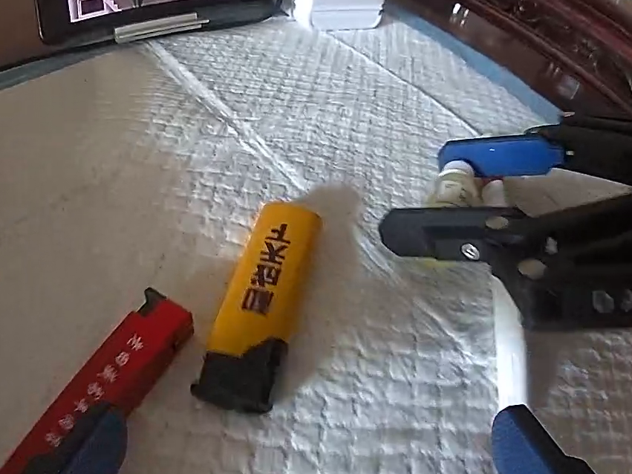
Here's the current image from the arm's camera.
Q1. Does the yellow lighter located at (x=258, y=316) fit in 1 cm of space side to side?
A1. No

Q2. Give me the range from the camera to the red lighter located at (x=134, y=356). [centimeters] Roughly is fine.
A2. 12

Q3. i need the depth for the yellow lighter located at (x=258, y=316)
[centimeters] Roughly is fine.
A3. 14

